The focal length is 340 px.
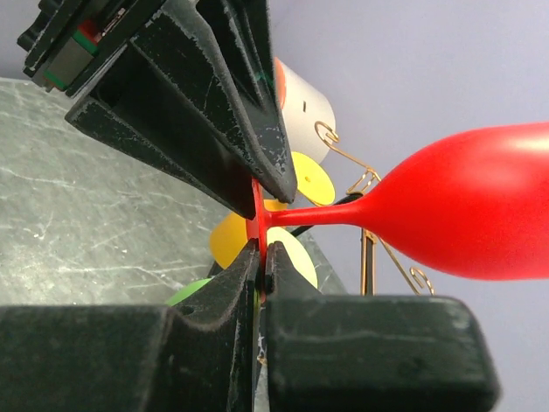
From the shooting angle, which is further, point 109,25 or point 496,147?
point 496,147

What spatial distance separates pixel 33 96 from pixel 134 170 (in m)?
0.181

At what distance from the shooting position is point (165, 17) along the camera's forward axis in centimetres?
8.9

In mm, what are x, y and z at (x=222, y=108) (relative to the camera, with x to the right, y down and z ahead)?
(-16, -31, 108)

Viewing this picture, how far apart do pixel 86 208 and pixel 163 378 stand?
53.1cm

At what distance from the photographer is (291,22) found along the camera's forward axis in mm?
821

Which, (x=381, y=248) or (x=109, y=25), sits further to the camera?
(x=381, y=248)

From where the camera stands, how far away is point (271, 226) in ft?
0.531

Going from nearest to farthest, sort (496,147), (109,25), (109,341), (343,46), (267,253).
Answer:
(109,341) < (109,25) < (267,253) < (496,147) < (343,46)

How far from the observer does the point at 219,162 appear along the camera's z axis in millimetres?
143

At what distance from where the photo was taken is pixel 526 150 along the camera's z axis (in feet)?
0.487

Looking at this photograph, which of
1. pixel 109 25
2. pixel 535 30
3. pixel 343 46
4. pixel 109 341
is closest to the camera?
pixel 109 341

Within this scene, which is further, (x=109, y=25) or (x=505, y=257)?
(x=505, y=257)

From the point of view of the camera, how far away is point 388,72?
72.1 cm

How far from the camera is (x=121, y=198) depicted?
548 millimetres

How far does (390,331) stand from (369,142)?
2.572ft

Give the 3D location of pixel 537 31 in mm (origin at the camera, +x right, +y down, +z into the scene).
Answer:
(450, -298, 576)

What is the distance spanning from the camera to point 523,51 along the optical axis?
591 millimetres

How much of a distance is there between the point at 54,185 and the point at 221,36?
0.470 meters

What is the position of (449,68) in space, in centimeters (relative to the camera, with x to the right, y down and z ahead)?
(34.2, -26.8, 65.8)

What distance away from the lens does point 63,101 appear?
0.567 metres

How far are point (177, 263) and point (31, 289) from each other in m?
0.201

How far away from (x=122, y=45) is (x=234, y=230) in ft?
1.143
